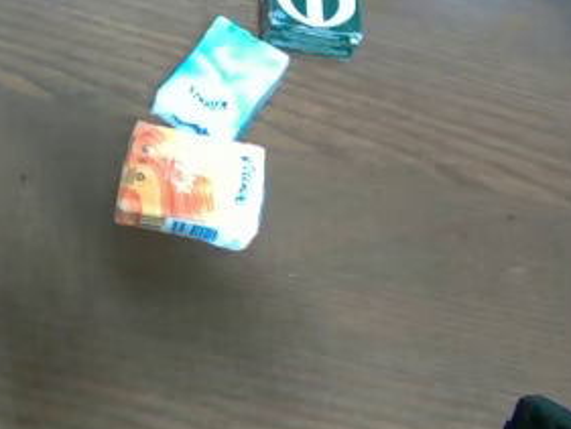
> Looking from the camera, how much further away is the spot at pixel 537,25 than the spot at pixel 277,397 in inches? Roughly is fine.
8 inches
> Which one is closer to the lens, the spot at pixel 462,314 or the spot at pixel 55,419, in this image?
the spot at pixel 55,419
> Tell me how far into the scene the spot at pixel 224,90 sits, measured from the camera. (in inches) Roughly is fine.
15 inches
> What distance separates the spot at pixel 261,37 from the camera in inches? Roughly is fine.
17 inches
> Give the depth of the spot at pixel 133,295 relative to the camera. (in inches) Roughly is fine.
13 inches
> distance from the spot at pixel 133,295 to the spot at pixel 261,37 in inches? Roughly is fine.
8 inches
